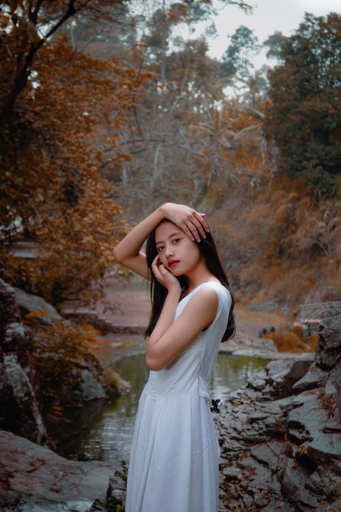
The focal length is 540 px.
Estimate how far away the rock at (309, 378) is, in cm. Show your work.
Edge pixels: (318, 367), (295, 393)
Actual size ≈ 26.8 cm
Size in the image = √((318 − 295)² + (393 − 367)²) = 35 px
Depth = focal length × actual size / size in the image = 540 × 26.8 / 35 = 413.5 cm
